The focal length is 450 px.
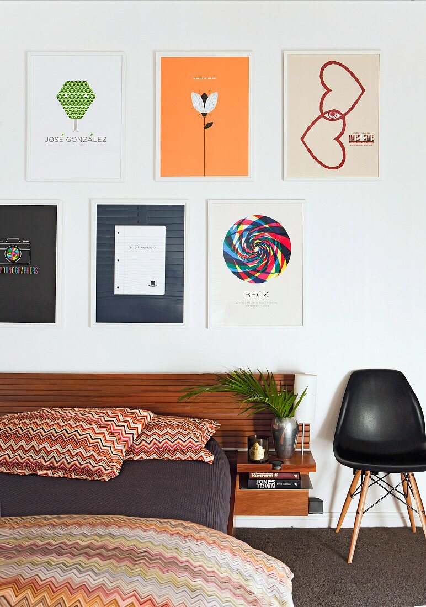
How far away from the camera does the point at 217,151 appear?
2.64 m

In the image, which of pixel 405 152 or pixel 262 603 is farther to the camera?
pixel 405 152

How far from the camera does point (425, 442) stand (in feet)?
8.30

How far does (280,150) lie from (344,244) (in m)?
0.67

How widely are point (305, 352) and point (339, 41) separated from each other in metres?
1.84

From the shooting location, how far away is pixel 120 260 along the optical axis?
2.65 metres

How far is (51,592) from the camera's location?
1.06 meters

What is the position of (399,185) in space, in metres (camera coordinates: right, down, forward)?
(1.10, -0.70, 2.66)

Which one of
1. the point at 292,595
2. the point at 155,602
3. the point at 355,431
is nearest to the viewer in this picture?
the point at 155,602

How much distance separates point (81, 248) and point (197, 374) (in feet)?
3.34

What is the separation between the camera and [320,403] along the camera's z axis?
2678mm

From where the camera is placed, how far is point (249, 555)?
1.35 metres

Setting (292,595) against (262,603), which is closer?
(262,603)

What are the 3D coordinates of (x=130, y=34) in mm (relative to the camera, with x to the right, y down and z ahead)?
(-485, -1582, 2641)

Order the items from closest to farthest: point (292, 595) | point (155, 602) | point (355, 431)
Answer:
point (155, 602) → point (292, 595) → point (355, 431)

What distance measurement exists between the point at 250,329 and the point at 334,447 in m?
0.80

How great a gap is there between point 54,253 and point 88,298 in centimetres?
34

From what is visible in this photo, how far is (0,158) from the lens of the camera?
2680 millimetres

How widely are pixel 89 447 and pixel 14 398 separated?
831 millimetres

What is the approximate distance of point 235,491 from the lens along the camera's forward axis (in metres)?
2.28

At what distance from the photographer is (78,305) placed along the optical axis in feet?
8.79

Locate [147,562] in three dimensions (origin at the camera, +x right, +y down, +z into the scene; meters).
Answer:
(-0.17, 0.68, 1.19)

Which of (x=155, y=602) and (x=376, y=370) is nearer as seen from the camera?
(x=155, y=602)
